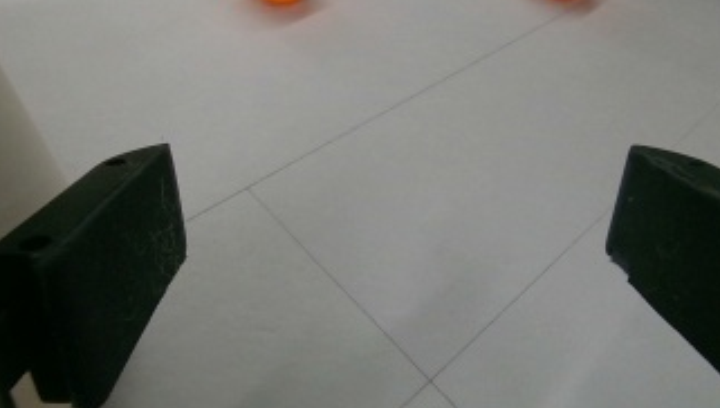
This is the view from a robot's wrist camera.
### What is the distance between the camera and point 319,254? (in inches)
Maybe 6.2 in.

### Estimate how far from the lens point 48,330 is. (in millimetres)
That's 64 mm.

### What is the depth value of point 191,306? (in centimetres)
Roughly 14.2 cm from the viewpoint.

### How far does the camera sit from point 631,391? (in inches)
Around 5.2 in.

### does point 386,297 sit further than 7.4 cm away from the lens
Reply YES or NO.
YES.

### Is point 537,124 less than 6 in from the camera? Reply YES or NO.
NO.

